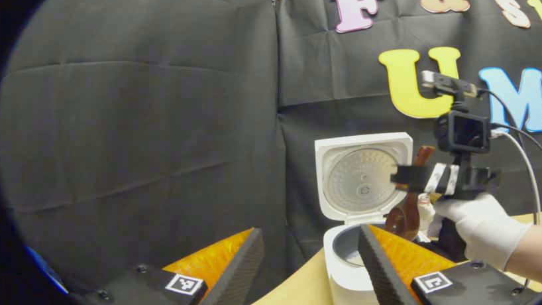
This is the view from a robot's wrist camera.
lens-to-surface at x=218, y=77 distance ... 846 mm
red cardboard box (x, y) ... no red cardboard box in this image
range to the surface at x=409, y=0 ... 617 mm
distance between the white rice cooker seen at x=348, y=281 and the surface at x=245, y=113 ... 843 mm
